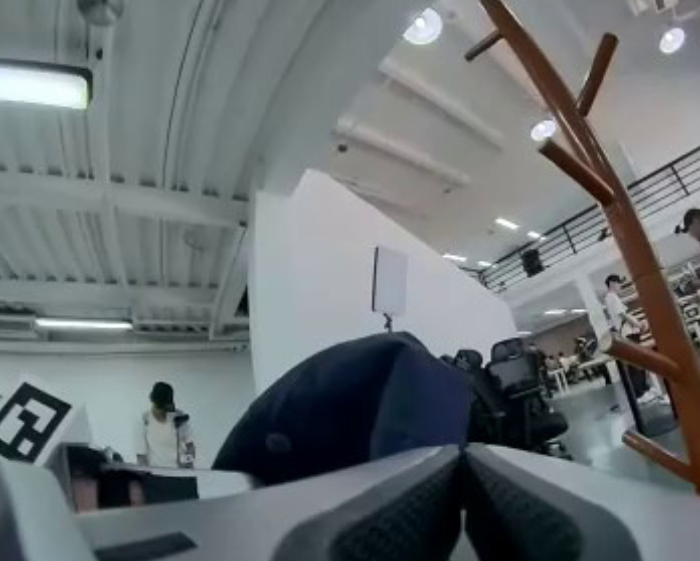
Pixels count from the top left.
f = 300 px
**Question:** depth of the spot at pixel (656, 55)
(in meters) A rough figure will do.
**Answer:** Estimated at 2.86 meters.

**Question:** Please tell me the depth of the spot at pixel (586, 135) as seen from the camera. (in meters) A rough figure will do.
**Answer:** Around 0.25 meters.

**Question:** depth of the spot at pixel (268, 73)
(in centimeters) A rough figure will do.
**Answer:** The depth is 171 centimeters.

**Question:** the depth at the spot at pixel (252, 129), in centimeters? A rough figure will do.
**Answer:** Around 208 centimeters.

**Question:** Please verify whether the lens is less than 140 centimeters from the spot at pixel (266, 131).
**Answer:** no

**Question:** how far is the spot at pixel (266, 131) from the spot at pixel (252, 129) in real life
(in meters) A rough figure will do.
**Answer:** I get 0.10 meters.

